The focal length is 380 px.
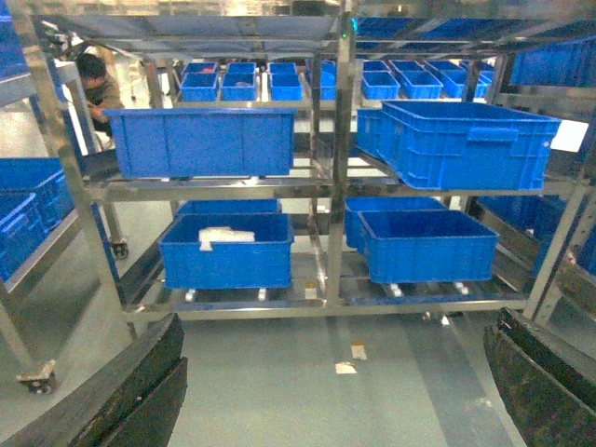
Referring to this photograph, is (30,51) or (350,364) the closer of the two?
(30,51)

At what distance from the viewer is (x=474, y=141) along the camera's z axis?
82.4 centimetres

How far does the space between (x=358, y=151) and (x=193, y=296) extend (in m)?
0.86

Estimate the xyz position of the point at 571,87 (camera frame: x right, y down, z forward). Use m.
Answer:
(0.866, -0.484, 1.227)

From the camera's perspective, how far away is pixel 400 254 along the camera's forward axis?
4.089 ft

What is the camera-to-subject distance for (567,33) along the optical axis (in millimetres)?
999

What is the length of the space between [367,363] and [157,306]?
0.74m

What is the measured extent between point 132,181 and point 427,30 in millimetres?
857

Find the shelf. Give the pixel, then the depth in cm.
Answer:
(340, 186), 95.1 cm

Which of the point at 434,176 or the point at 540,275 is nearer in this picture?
the point at 434,176

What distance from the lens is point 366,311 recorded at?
47.43 inches

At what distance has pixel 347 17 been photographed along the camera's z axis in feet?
2.63

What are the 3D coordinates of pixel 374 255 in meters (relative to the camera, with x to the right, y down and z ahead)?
(0.227, 0.073, 1.263)

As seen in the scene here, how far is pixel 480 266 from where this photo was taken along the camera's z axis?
1289 mm

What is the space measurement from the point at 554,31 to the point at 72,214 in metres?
1.67

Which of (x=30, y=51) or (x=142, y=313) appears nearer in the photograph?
(x=30, y=51)

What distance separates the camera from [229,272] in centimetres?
122.8

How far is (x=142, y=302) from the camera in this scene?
1311 millimetres
